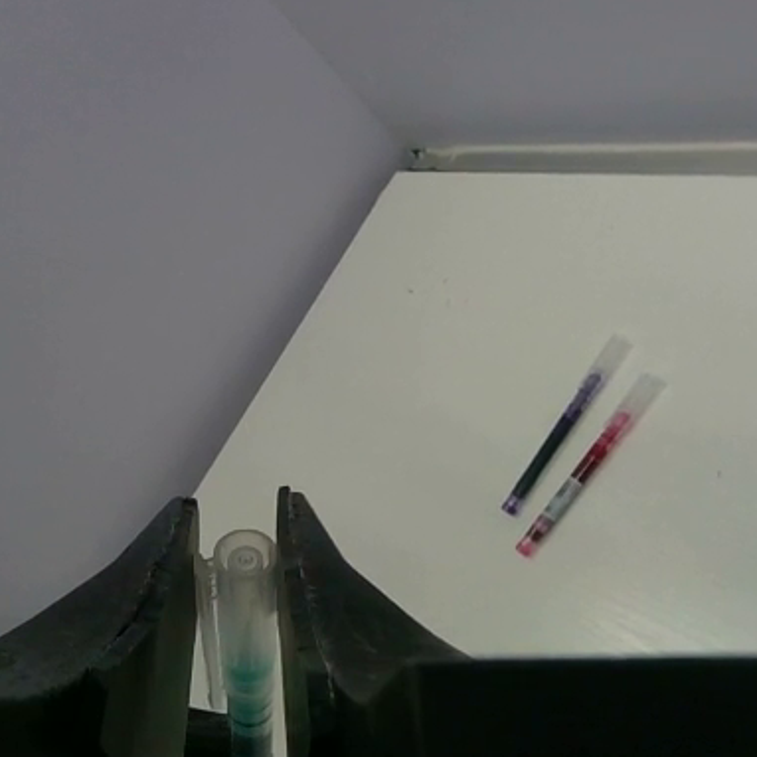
Should a stitched panorama frame go on the right or left edge to reveal more space on the side of the gripper opposite the dark red pen near (588, 467)?
[1] left [2] right
[1] left
Relative to the dark blue pen near (562, 429), which way, right or left in the camera view, is the gripper's sideways misalignment?
[1] left [2] right
[1] left
If the image were mirrored left to right before planning, on which side, right or left, would the dark red pen near (588, 467) appear?
[1] right [2] left
[2] left
To centre the dark blue pen near (562, 429), which direction would be counterproductive to pan, right or left?
[1] left [2] right
[1] left
